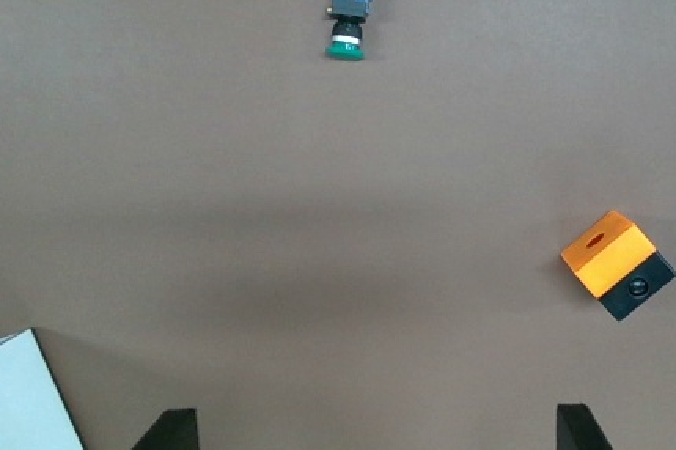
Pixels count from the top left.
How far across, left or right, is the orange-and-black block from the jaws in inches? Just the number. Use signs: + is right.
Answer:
+7.7
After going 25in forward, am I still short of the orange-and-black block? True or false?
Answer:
false
